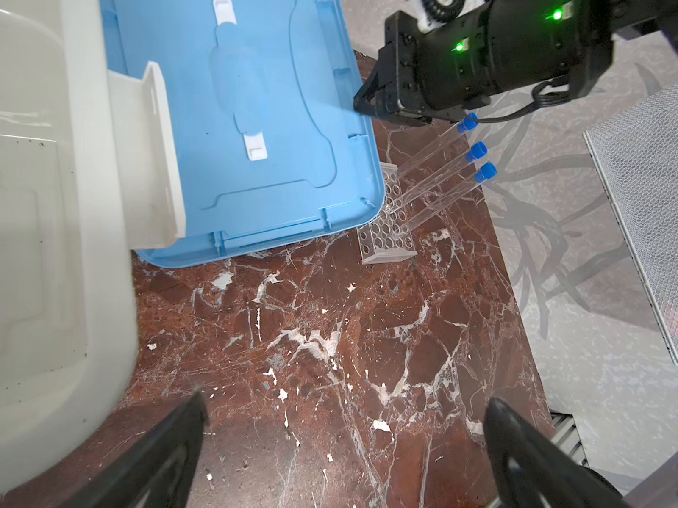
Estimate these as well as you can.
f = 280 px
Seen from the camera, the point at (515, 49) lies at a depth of 0.179 metres.
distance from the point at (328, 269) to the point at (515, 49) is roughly 0.261 metres
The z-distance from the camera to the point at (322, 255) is 0.361 metres.
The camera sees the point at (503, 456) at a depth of 0.083 metres.
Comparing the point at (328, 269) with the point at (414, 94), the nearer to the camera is the point at (414, 94).
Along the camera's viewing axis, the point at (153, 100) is 0.147 metres out.
